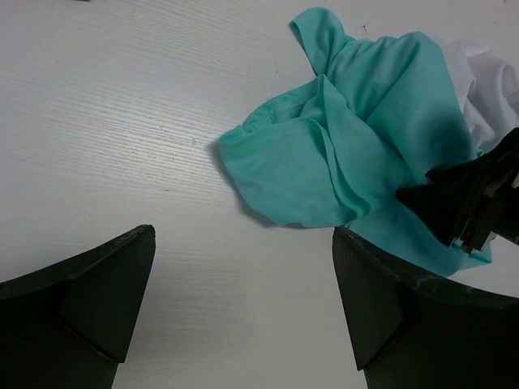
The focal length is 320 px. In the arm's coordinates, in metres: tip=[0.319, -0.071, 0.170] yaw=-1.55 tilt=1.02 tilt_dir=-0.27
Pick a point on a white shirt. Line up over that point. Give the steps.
White shirt: at (486, 76)
Going straight down, the gripper lands at: (175, 225)
Offset right in the picture ≈ 0.338 m
Offset up in the picture ≈ 0.174 m
Picture right, in the arm's axes = (cos(yaw), sin(yaw)) = (cos(-1.55), sin(-1.55)) = (0.021, -1.000)
Picture up, in the arm's axes = (-sin(yaw), cos(yaw)) = (1.000, 0.021)
Move = offset right · picture right + offset up · picture up = 0.338 · (0.021, -1.000) + 0.174 · (1.000, 0.021) = (0.181, -0.334) m
New position = tip + move = (0.319, -0.071) + (0.181, -0.334) = (0.500, -0.405) m
Length of the move = √(0.181² + (-0.334)²) = 0.380 m
Lined up before moving (within 0.02 m)? 0.380 ≥ 0.02, so no
